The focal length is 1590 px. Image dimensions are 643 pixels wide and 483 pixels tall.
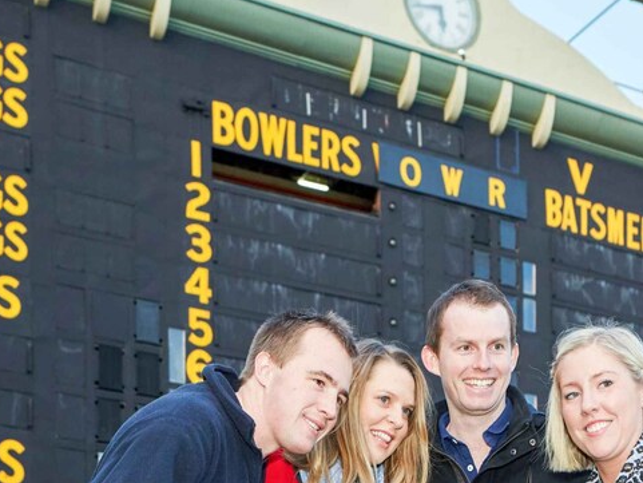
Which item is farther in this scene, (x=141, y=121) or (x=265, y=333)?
(x=141, y=121)

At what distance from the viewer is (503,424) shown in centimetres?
531

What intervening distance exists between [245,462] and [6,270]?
12.1 m

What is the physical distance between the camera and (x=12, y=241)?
16.3 meters

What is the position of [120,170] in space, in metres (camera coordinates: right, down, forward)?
(-2.17, -0.77, 17.24)

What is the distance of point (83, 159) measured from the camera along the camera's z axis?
17.0m

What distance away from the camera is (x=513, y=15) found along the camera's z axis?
74.6ft

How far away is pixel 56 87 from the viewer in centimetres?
1714

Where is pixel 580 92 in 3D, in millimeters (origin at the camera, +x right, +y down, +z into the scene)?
(3787, -2166, 23278)

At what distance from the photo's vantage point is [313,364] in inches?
178

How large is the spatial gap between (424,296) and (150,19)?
4619 millimetres

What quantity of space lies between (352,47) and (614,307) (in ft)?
16.7

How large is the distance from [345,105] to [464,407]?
578 inches

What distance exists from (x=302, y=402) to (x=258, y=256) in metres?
13.4

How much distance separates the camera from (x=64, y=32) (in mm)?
17445

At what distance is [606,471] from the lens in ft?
15.3

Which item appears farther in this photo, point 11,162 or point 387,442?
point 11,162

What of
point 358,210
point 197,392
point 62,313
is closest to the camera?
point 197,392

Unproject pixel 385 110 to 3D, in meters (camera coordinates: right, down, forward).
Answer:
(0.81, -1.66, 20.14)

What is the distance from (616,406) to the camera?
15.1 feet

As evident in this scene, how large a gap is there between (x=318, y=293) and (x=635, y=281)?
18.3ft

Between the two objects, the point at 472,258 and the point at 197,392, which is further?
the point at 472,258

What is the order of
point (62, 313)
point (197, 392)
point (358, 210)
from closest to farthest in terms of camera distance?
1. point (197, 392)
2. point (62, 313)
3. point (358, 210)
